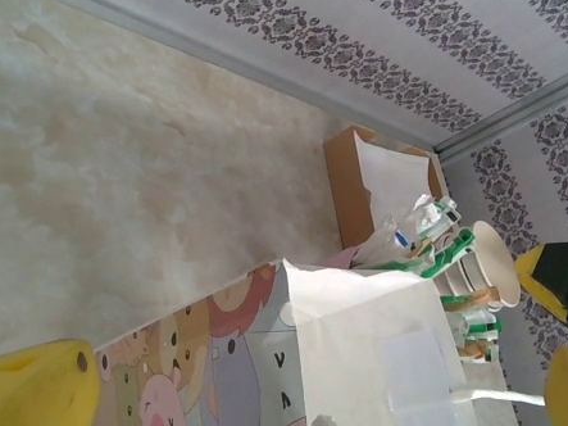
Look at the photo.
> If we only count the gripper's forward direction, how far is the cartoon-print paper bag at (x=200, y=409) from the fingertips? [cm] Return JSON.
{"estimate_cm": 9}
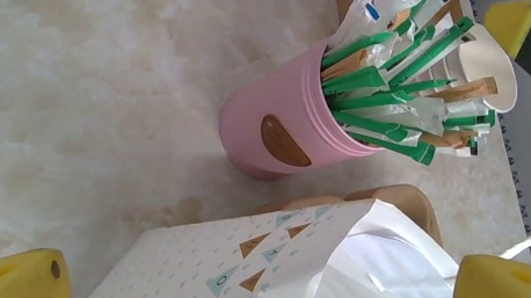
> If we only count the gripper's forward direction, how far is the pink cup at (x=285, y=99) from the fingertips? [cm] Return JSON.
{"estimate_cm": 27}
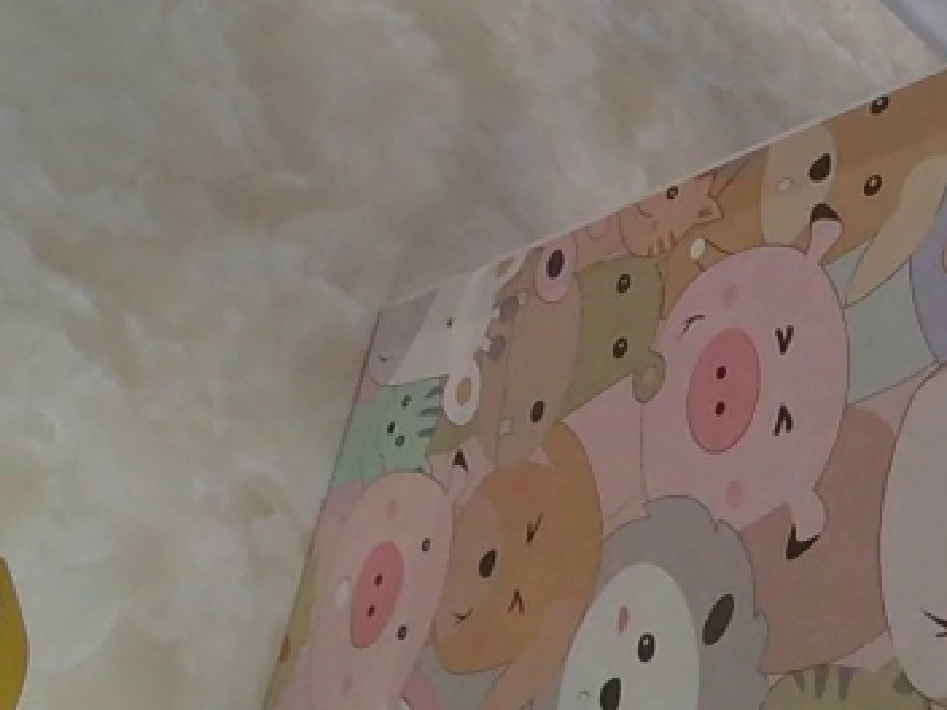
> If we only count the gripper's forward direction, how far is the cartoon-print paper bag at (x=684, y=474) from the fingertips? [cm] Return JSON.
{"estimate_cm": 11}
